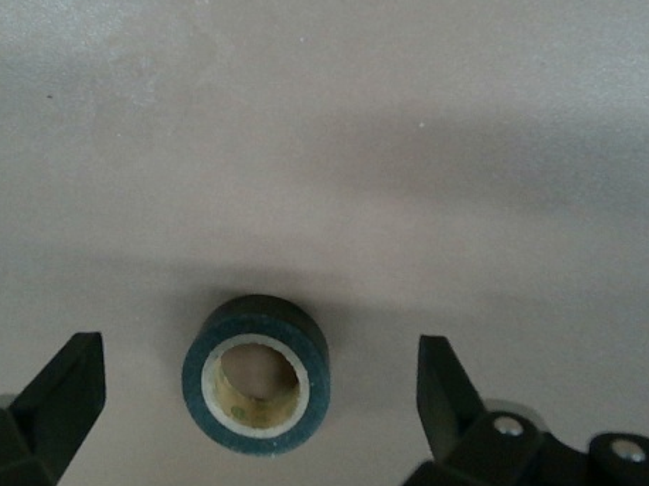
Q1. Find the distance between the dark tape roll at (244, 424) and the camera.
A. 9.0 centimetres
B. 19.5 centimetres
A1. B

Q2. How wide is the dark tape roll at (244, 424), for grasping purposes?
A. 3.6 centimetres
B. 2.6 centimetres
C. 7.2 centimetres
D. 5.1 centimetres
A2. D

